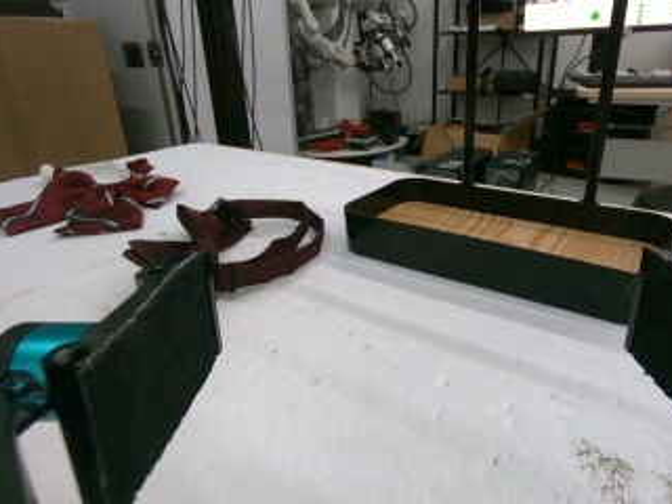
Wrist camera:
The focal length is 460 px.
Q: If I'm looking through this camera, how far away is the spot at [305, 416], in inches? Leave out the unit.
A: 7.2
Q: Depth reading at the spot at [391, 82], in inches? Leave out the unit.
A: 133.4
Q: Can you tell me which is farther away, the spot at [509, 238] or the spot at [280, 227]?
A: spot at [280, 227]
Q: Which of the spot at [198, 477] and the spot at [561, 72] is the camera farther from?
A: spot at [561, 72]
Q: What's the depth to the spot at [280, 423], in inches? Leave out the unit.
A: 7.1
